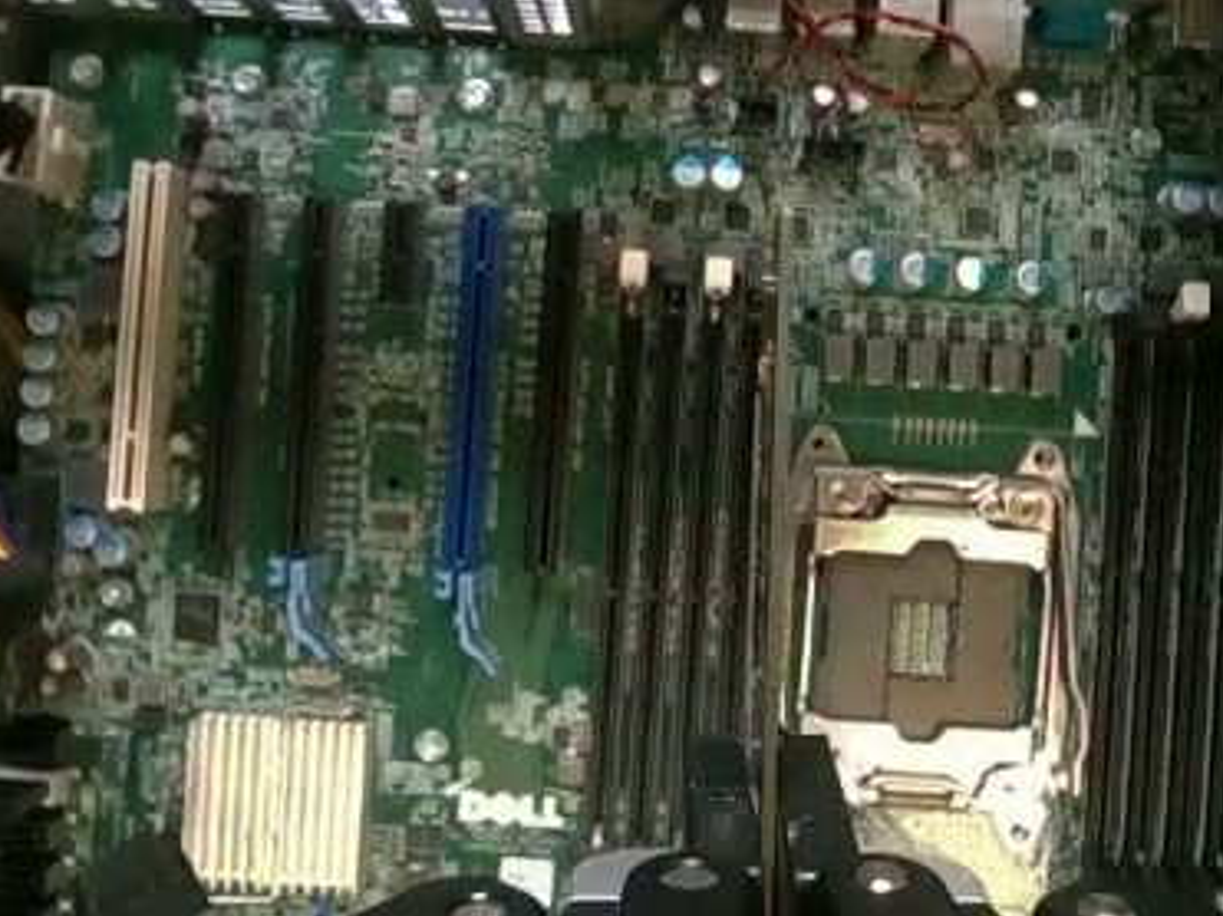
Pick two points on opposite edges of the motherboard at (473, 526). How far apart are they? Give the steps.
Physical size ≈ 27.8 cm
Endpoints: (54, 542), (1161, 500)
Size in pixels = √((1161 − 54)² + (542 − 500)²) = 1108 px
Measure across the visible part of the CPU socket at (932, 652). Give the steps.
Physical size ≈ 8.4 cm
Endpoints: (930, 471), (935, 810)
Size in pixels = √((935 − 930)² + (810 − 471)²) = 339 px
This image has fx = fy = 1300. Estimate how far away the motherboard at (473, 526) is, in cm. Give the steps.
Depth = focal length × physical size ÷ size in pixels = 1300 × 27.8 ÷ 1108 = 32.6 cm
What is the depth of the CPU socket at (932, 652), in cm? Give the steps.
Depth = focal length × physical size ÷ size in pixels = 1300 × 8.4 ÷ 339 = 32.2 cm
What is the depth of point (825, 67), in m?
0.328
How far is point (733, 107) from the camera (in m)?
0.329
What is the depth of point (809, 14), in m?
0.313
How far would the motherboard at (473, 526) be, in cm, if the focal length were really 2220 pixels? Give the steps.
Depth = focal length × physical size ÷ size in pixels = 2220 × 27.8 ÷ 1108 = 55.7 cm
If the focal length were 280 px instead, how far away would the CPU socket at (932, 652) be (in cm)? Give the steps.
Depth = focal length × physical size ÷ size in pixels = 280 × 8.4 ÷ 339 = 6.9 cm
